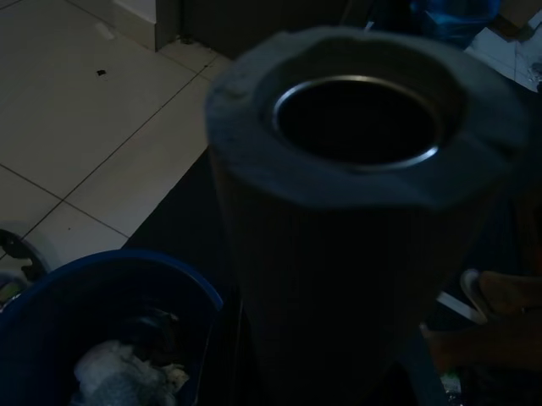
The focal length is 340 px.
<question>In terms of depth, which comes first from the camera: the spot at pixel (456,217) or the spot at pixel (170,107)?</question>
<answer>spot at pixel (456,217)</answer>
<question>nearer the camera? the spot at pixel (69,216) or the pole at (356,220)</question>
<answer>pole at (356,220)</answer>
<question>Would the spot at pixel (493,268) be farther from the viewpoint than the spot at pixel (62,301)? (Y/N)</question>
<answer>Y</answer>
<question>From the camera, how far is the spot at pixel (34,287)? In centimetres, please. Digits only.</question>
<answer>41</answer>
<question>Please tell me the depth of the spot at pixel (173,30) as seen from the camera. In centimetres, please. Digits only.</question>
<answer>108</answer>
<question>What is the true 3D distance from the spot at pixel (62,301) to the pole at (356,220)? In centimetres, please. Digits only.</question>
<answer>53</answer>
